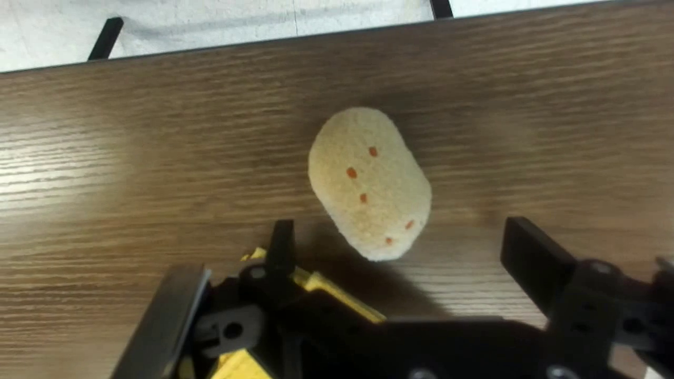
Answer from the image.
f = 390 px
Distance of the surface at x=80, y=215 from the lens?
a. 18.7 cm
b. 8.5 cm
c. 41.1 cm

a. 18.7 cm

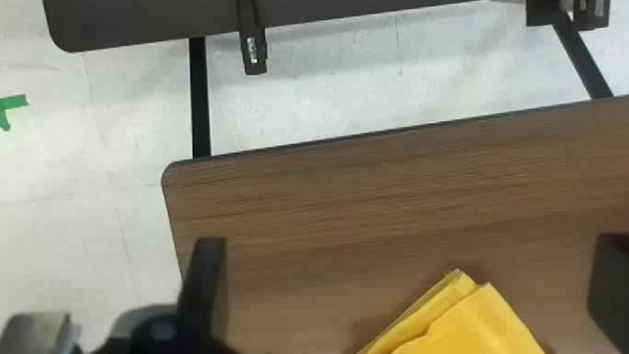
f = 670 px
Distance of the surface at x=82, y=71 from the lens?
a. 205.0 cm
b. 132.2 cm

b. 132.2 cm

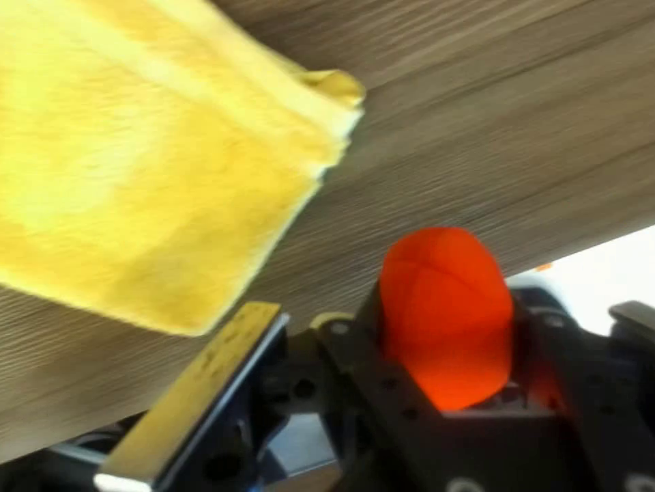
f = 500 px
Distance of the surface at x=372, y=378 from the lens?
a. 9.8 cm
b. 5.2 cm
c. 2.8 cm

a. 9.8 cm

